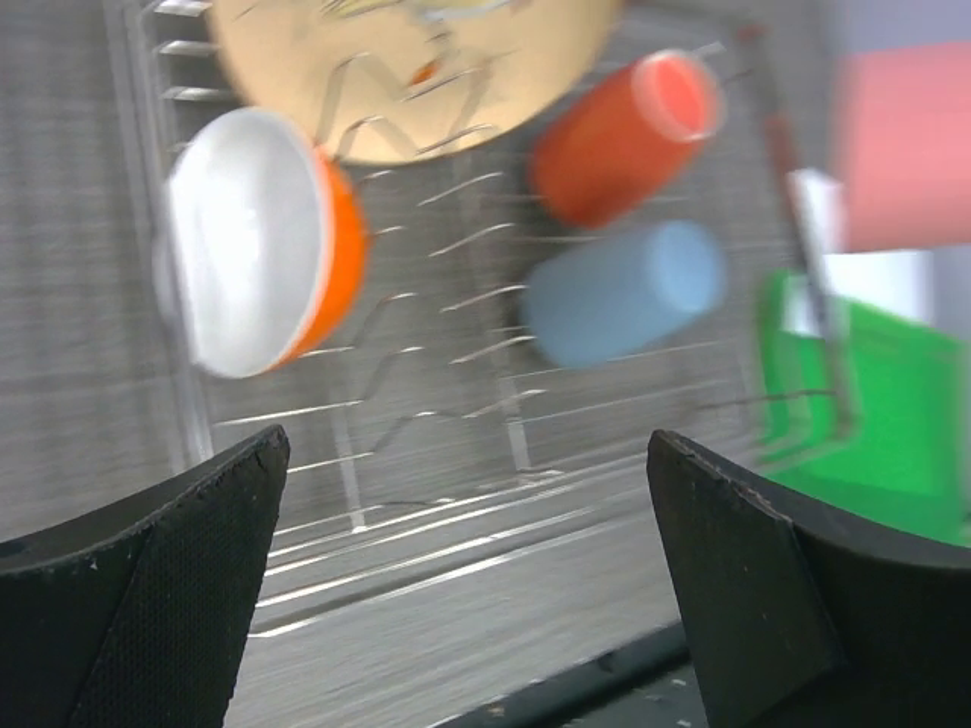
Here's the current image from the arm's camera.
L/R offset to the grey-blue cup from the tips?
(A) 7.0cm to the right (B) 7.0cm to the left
A

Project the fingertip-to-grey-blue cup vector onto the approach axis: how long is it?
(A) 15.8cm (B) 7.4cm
A

